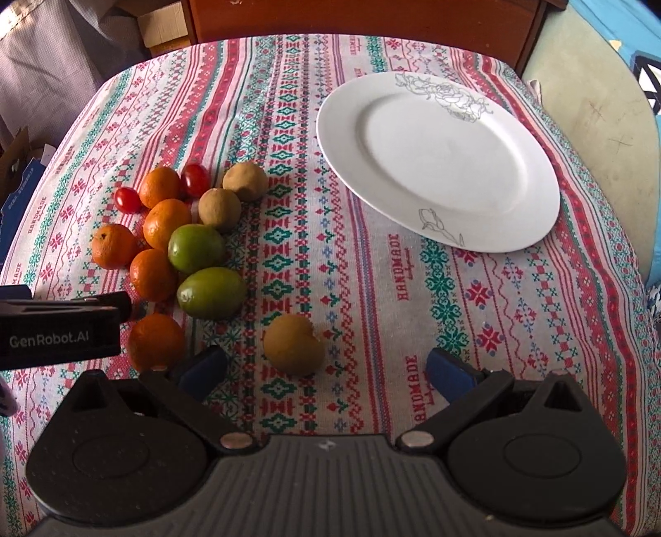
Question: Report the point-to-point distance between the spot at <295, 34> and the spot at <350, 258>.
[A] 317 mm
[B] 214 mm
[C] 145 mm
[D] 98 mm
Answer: [A]

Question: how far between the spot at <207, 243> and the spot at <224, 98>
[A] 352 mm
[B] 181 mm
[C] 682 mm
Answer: [B]

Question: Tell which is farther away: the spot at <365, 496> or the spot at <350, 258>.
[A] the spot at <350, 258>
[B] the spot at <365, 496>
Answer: [A]

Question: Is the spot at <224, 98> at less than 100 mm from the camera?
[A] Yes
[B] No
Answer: [B]

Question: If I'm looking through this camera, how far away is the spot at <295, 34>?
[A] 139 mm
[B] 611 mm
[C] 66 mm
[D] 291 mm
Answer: [D]

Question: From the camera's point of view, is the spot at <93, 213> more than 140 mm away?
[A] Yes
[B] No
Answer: [A]

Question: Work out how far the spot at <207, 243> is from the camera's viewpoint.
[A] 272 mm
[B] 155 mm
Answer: [B]

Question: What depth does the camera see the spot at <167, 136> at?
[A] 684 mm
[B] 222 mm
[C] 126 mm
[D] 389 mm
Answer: [B]

